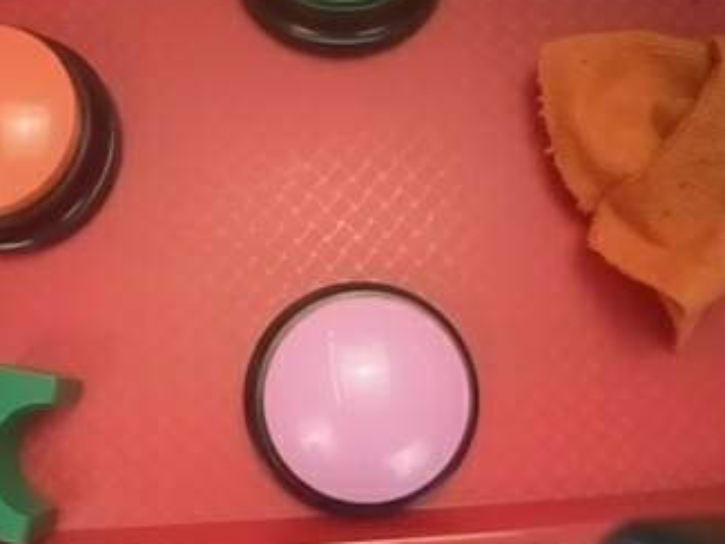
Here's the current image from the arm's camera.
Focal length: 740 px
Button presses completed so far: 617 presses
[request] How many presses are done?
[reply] 617 presses
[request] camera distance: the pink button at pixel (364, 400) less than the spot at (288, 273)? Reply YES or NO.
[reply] YES
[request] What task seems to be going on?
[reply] Possibly pressing buttons
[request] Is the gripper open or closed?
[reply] Can't tell from this view
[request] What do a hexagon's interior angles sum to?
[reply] The interior angles of a hexagon add up to 720 degrees.
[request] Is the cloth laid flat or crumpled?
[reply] The orange cloth is crumpled and loosely folded.
